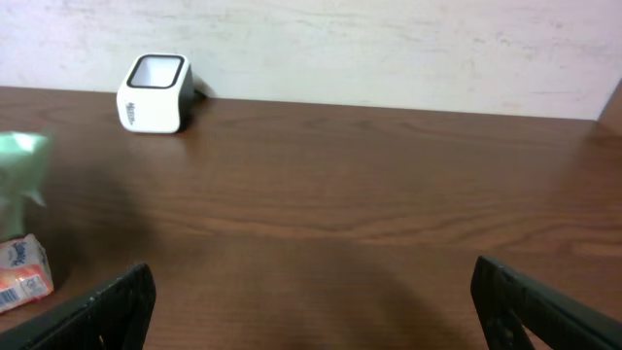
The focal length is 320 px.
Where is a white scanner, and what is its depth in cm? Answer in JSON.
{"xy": [155, 93], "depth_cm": 43.6}
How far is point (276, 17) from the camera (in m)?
0.504
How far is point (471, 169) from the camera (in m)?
0.424
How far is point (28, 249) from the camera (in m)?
0.250
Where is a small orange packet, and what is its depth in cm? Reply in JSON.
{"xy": [20, 272], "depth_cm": 23.5}
